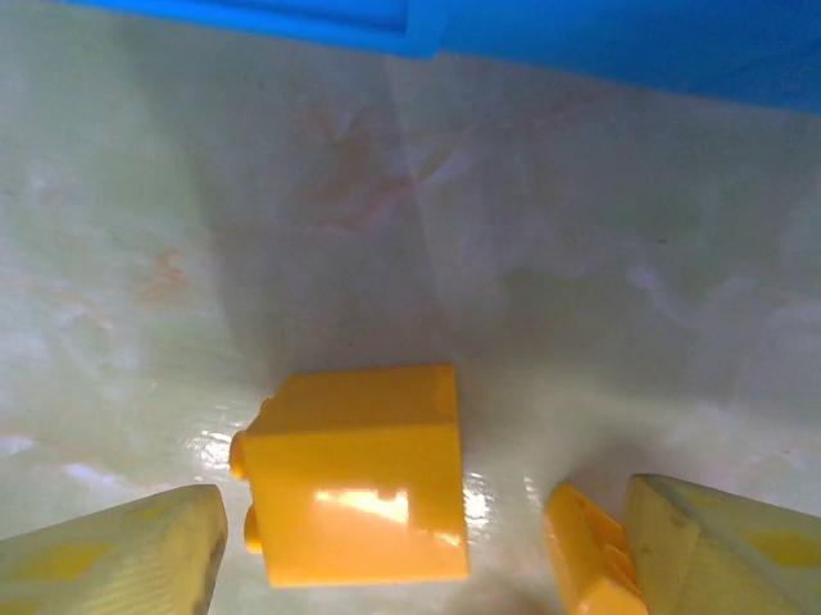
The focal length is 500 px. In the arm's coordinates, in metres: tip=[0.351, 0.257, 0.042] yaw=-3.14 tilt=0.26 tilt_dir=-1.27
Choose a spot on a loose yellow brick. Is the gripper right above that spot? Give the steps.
Loose yellow brick: pixel (353, 474)
Going straight down, the gripper lands at: (423, 503)
Offset right in the picture ≈ -0.012 m
Offset up in the picture ≈ 0.008 m
Picture right, in the arm's axes = (cos(yaw), sin(yaw)) = (cos(-3.14), sin(-3.14)) = (-1.000, -0.002)
Picture up, in the arm's axes = (-sin(yaw), cos(yaw)) = (0.002, -1.000)
Move = offset right × picture right + offset up × picture up = -0.012 × (-1.000, -0.002) + 0.008 × (0.002, -1.000) = (0.012, -0.008) m
New position = tip + move = (0.351, 0.257) + (0.012, -0.008) = (0.363, 0.249) m
Distance to move = √(0.012² + (-0.008)²) = 0.014 m
Lined up (within 0.02 m)? 0.014 < 0.02, so yes
